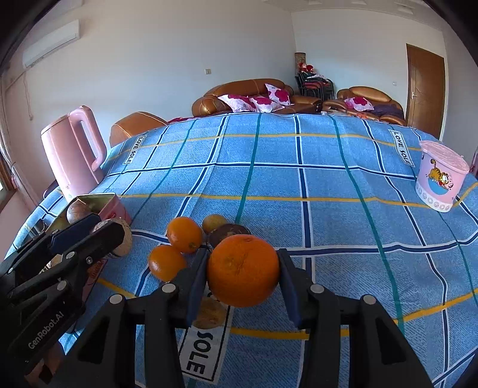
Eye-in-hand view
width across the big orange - 0.041 m.
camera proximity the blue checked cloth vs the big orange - The big orange.
